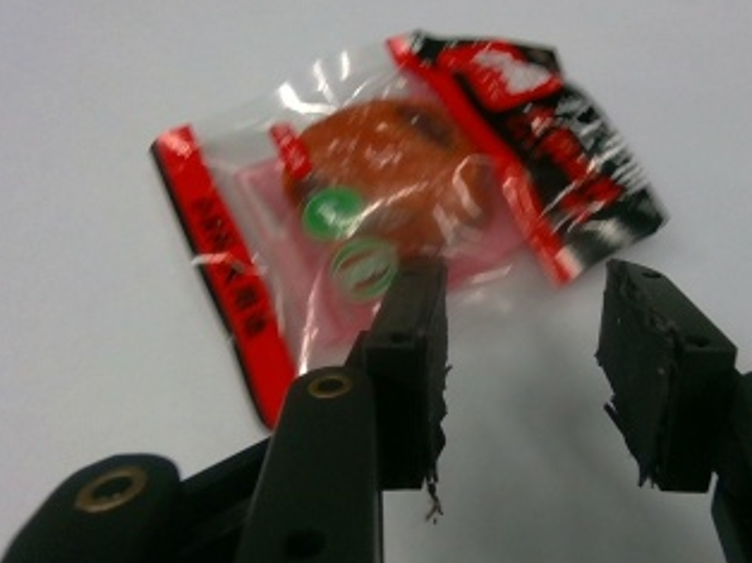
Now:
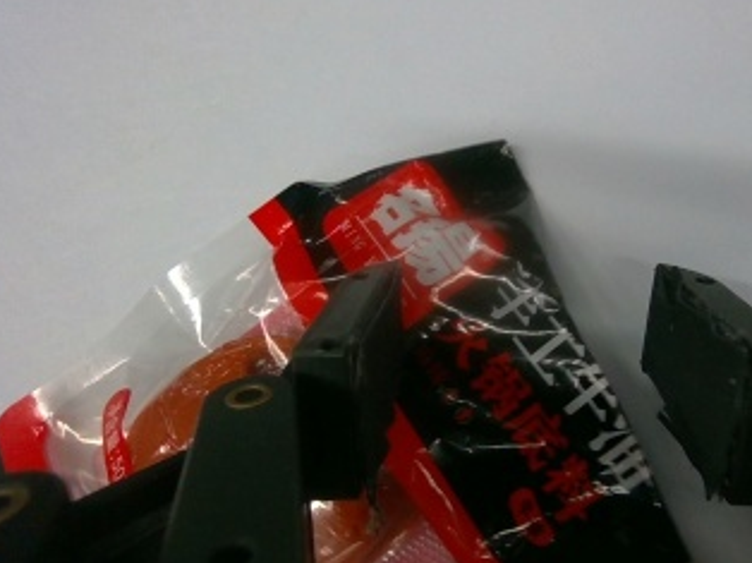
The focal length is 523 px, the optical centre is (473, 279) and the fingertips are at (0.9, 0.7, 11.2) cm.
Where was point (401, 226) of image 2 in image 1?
[491, 66]
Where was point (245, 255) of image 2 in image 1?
[375, 63]
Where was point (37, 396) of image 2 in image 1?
[193, 129]
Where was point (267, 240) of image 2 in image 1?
[393, 58]
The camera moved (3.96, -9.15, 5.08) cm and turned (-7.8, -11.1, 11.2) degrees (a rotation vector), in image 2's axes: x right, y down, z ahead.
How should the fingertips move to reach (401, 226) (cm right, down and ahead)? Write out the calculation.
Same point in image 1: (491, 66)
Lens distortion: small
Without the rotation = (491, 66) rotated by (7.8, 11.1, -11.2) degrees = (545, -37)
Parallax in y = -37 − 226 = -263 px
Pixels from centre = -37 − 279 = -316 px
Depth = (focal length × move down − pixels from centre × move ahead) / parallax = (523 × (-9.15) − (-316) × 5.08) / (-263) = (-4785.45 − (-1605.28)) / (-263) = -3180.17 / (-263) = 12.1 cm
Right of the camera = (x − centre x) × depth / focal length = (401 − 473) × 12.1 / 523 = -1.7 cm
Down from the camera = (y − centre y) × depth / focal length = (226 − 279) × 12.1 / 523 = -1.2 cm
From the fingertips = (right, down, depth) − fingertips = (-1.7, -1.2, 12.1) − (0.9, 0.7, 11.2) = (-2.6, -1.9, 0.9) cm
Would the fingertips close on that exact spot? maybe
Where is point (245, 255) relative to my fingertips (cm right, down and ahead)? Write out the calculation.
Same point in image 1: (375, 63)
Lens distortion: small
Without the rotation = (375, 63) rotated by (7.8, 11.1, -11.2) degrees = (425, -4)
Parallax in y = -4 − 255 = -259 px
Pixels from centre = -4 − 279 = -283 px
Depth = (focal length × move down − pixels from centre × move ahead) / parallax = (523 × (-9.15) − (-283) × 5.08) / (-259) = (-4785.45 − (-1437.64)) / (-259) = -3347.81 / (-259) = 12.9 cm
Right of the camera = (x − centre x) × depth / focal length = (245 − 473) × 12.9 / 523 = -5.6 cm
Down from the camera = (y − centre y) × depth / focal length = (255 − 279) × 12.9 / 523 = -0.6 cm
From the fingertips = (right, down, depth) − fingertips = (-5.6, -0.6, 12.9) − (0.9, 0.7, 11.2) = (-6.5, -1.3, 1.7) cm
Would the fingertips close on that exact spot? no
